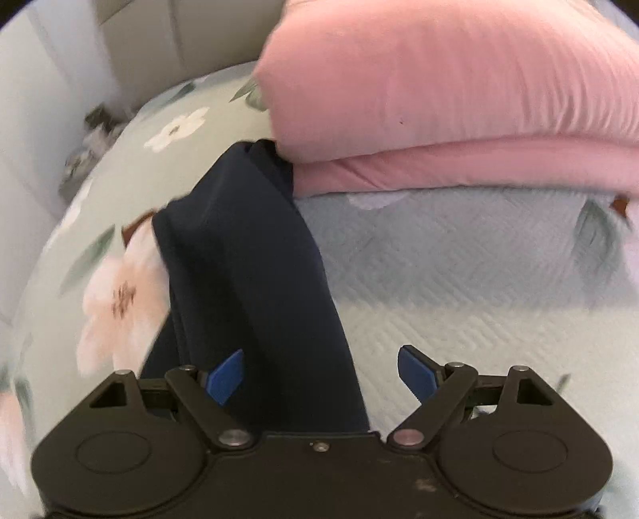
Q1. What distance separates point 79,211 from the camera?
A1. About 406 mm

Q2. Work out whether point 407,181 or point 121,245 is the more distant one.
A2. Point 121,245

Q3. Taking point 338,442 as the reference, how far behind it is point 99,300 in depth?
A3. About 220 mm

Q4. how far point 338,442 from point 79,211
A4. About 603 mm

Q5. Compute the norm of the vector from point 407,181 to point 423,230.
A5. About 51 mm

